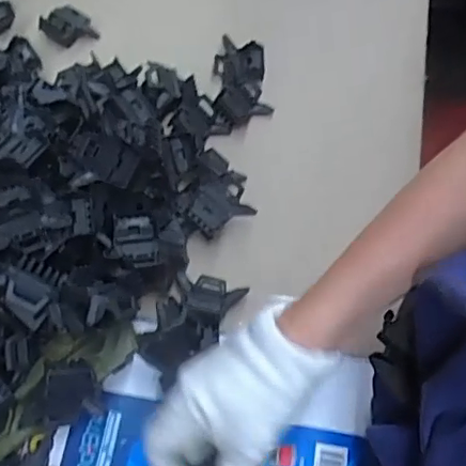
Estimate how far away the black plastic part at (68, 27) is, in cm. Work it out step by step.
Edge pixels: (39, 30), (96, 30)
Physical size ~ 6.7 cm
Size in the image = 96 - 39 = 57 px
Focal length ~ 600 px
Distance from the camera = focal length * physical size / size in the image = 600 * 6.7 / 57 = 70.5 cm
